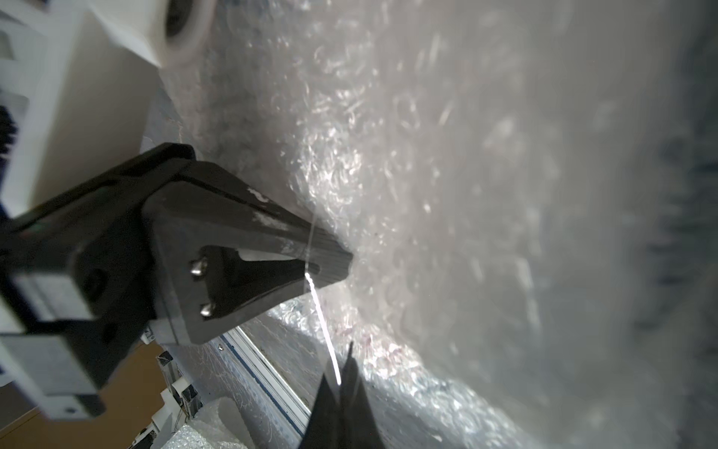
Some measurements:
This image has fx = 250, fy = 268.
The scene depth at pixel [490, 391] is 113 millimetres.
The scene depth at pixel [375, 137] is 91 millimetres.
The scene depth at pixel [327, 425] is 65 millimetres.
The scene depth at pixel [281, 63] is 103 millimetres.
